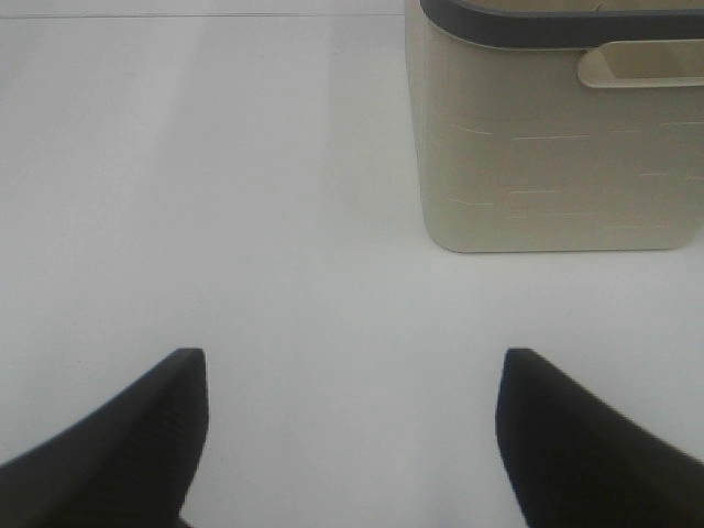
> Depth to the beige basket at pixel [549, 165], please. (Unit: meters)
Looks like 0.355 meters.
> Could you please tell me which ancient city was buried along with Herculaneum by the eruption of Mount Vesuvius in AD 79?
Pompeii was buried along with Herculaneum by that eruption.
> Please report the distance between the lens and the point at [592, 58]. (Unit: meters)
Close to 0.289 meters.
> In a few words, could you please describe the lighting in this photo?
Soft and fairly even
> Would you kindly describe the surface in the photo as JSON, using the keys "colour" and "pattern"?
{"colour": "light grey", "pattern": "plain"}
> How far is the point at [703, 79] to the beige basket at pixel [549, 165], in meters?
0.092 meters
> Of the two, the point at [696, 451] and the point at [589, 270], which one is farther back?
the point at [589, 270]
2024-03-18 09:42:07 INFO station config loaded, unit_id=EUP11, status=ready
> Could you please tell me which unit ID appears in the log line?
The unit ID is EUP11.
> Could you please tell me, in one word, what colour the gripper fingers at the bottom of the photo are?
Black
